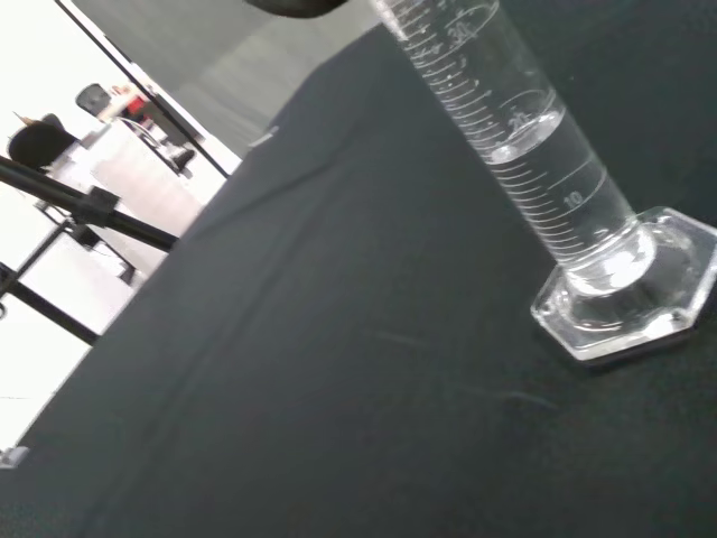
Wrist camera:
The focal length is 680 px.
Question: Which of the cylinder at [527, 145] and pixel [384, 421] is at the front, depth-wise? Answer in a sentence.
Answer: Looking at the cylinder at [527, 145] and pixel [384, 421], what sits nearer the lens is the cylinder at [527, 145].

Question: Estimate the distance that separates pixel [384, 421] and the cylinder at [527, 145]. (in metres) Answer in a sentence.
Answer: The segment joining pixel [384, 421] and the cylinder at [527, 145] has a length of 0.118 metres.

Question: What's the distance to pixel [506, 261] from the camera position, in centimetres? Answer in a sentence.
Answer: In this image, the depth of pixel [506, 261] is roughly 27.6 centimetres.

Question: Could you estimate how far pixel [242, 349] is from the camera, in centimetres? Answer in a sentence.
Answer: The estimated depth of pixel [242, 349] from the camera is 38.8 centimetres.

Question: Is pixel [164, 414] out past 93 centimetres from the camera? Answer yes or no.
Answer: no

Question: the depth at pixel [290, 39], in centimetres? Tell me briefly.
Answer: The distance between the lens and pixel [290, 39] is 195.9 centimetres.

